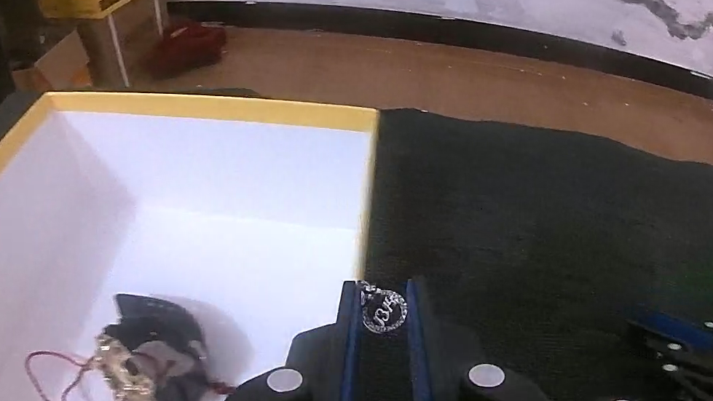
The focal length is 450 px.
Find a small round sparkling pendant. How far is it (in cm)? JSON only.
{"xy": [385, 316], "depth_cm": 12.6}
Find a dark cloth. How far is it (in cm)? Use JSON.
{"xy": [558, 220], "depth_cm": 34.7}
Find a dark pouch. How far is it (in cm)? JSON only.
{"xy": [160, 329], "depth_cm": 22.2}
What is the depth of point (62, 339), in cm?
23.0
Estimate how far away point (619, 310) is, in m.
0.284
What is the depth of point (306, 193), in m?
0.289
